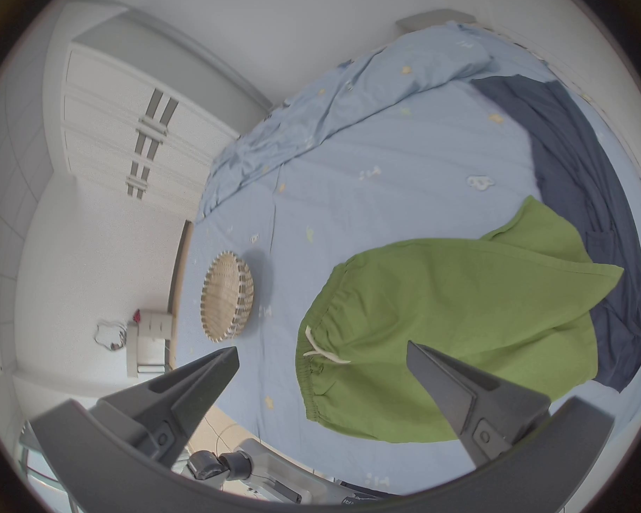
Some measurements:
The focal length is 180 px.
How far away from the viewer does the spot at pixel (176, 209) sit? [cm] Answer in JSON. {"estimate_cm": 175.3}
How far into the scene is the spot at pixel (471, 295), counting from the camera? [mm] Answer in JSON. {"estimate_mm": 204}
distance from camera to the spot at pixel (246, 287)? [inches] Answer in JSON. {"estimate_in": 17.5}
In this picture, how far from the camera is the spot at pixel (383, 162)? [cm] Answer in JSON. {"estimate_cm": 37.3}
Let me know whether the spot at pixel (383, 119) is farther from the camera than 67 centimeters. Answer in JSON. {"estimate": false}
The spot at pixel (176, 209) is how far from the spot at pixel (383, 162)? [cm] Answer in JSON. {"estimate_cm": 232.4}
